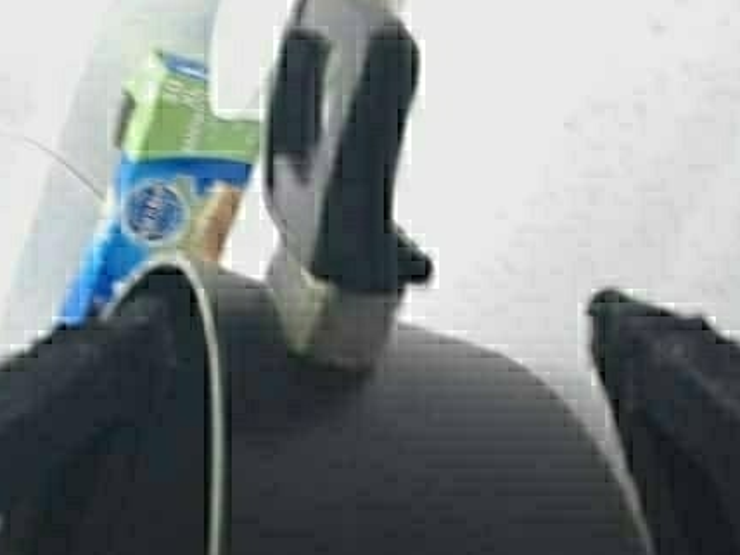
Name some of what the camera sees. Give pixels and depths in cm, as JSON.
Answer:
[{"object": "pot wall", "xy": [405, 531], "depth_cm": 21.5}]

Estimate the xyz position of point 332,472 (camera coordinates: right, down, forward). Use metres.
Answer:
(-0.007, 0.038, 0.219)

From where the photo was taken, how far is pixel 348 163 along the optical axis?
0.745 feet

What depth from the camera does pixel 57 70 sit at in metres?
0.769

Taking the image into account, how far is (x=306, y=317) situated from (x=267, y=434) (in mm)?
33

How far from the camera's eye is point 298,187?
0.844 ft

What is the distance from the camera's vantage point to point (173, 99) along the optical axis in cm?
67.7

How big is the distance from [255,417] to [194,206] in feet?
1.620

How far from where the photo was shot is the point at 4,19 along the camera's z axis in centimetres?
75.0

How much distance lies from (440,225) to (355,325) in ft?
0.601

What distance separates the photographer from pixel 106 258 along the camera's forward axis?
710 millimetres

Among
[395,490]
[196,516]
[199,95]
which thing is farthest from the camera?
[199,95]

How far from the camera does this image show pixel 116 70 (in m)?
0.756

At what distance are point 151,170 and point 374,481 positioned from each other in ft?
1.640

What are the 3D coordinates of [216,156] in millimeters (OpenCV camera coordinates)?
(-95, -75, 695)

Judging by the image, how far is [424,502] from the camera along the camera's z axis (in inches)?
8.75

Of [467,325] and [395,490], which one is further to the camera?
[467,325]
